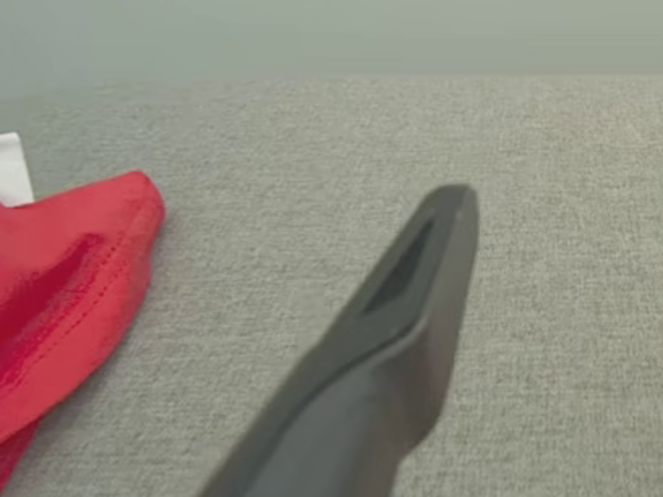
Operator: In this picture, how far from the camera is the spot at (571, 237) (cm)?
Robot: 24.9 cm
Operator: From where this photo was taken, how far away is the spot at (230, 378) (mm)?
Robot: 234 mm
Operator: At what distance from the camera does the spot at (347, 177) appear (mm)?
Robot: 301 mm
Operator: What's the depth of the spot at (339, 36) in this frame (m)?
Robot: 0.675 m
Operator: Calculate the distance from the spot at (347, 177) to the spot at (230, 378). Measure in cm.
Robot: 9.5 cm
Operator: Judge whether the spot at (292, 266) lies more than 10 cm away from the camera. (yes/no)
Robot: Yes
